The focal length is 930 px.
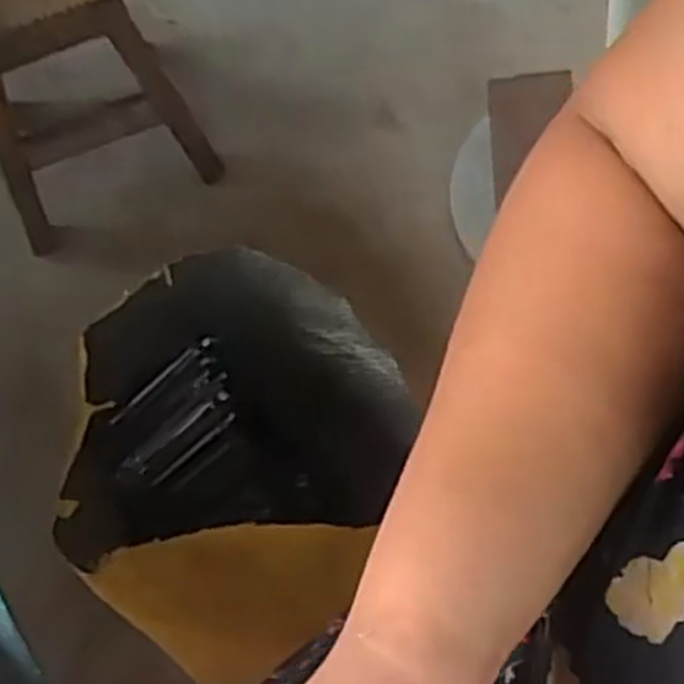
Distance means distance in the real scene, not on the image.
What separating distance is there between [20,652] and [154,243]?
772mm

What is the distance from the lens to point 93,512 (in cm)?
85.8

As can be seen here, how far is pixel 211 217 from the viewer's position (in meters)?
1.183

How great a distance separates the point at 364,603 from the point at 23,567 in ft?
2.194

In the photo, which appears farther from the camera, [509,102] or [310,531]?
[509,102]

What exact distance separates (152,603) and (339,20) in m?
0.913

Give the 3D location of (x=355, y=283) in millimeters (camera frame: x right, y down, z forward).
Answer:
(20, -64, 1137)

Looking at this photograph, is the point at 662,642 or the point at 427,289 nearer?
the point at 662,642

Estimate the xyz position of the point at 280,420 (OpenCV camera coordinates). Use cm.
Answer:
(-5.5, 7.6, 88.7)

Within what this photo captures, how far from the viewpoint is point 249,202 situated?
1.183 meters

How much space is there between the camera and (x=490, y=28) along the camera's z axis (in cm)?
130.8

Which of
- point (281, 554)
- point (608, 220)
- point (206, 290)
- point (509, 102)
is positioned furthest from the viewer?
point (509, 102)

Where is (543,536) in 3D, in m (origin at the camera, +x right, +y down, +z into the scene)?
(0.067, 0.064, 0.299)

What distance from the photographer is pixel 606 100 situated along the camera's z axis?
0.336 metres

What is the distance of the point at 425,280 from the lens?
3.724 feet

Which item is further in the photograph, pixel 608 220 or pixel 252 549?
pixel 252 549

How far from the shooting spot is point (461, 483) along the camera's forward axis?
0.966 ft

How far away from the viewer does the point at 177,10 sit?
1.390 m

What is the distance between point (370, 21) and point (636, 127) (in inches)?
42.72

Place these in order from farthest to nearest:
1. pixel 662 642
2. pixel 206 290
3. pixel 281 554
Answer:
pixel 206 290 > pixel 281 554 > pixel 662 642

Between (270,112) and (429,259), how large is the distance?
0.314 m

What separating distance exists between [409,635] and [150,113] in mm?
964

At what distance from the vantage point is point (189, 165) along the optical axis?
128.1 centimetres
